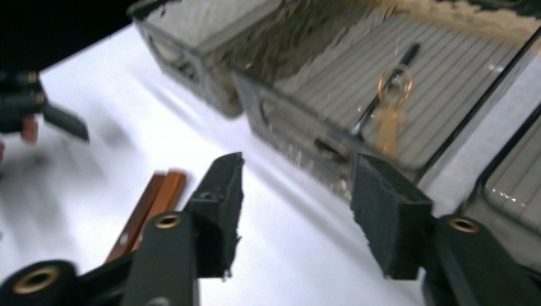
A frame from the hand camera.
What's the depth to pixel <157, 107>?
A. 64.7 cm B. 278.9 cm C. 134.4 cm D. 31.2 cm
D.
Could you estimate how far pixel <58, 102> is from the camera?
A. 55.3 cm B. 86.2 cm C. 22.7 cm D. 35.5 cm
D.
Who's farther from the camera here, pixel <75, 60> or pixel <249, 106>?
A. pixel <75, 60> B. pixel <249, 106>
A.
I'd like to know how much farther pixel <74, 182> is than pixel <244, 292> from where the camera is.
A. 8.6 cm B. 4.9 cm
A.
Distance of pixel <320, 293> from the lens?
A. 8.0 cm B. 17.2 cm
B.
